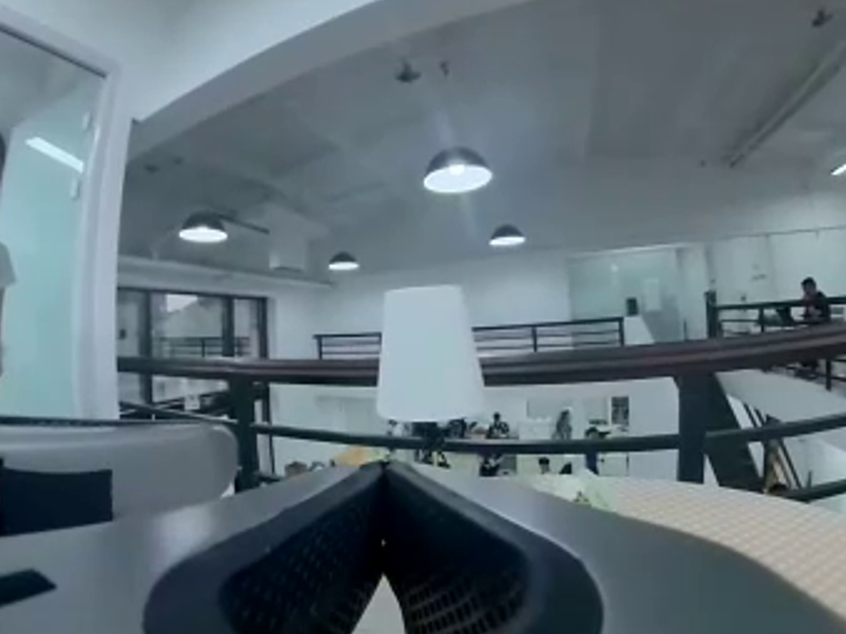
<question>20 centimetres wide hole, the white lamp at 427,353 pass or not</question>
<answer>Yep.</answer>
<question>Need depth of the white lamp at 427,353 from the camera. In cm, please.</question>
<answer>46.6</answer>
